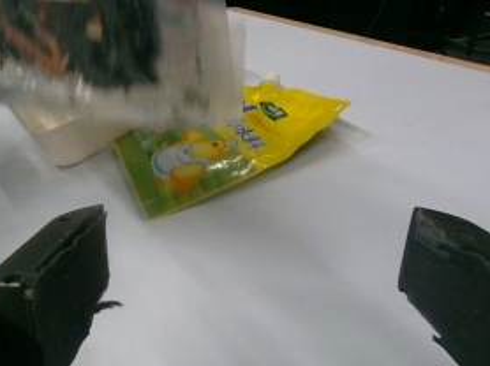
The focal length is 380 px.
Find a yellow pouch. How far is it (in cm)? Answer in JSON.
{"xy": [184, 162], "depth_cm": 33.1}
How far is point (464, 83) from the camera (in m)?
0.376
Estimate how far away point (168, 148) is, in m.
0.350
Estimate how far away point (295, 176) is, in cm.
32.2
